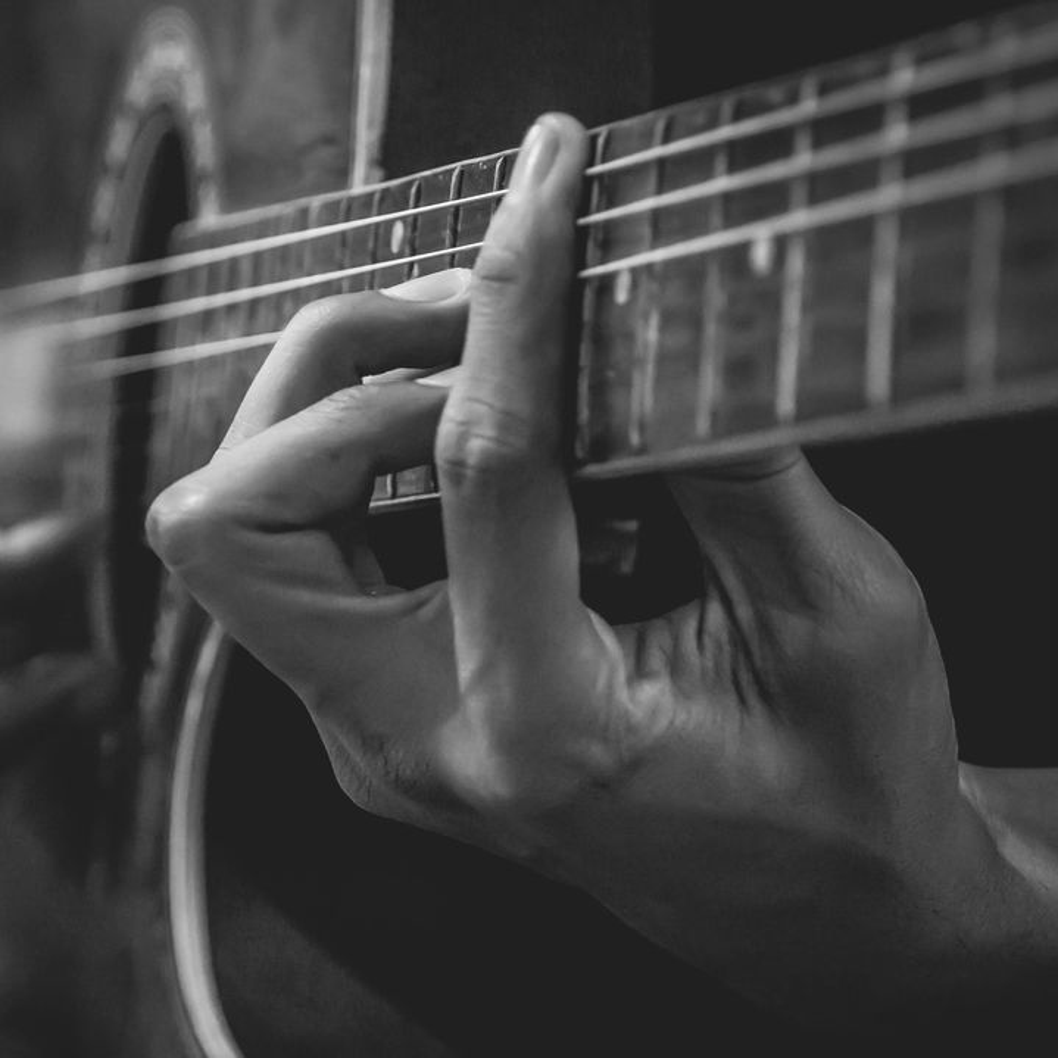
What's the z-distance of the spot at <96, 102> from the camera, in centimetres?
53.3 centimetres
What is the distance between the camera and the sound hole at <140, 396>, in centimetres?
48.6 centimetres
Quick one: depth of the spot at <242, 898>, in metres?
0.449 metres
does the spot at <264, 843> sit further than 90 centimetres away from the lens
no
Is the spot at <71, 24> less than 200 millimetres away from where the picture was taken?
no
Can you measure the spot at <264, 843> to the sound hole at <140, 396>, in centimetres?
8.6 centimetres
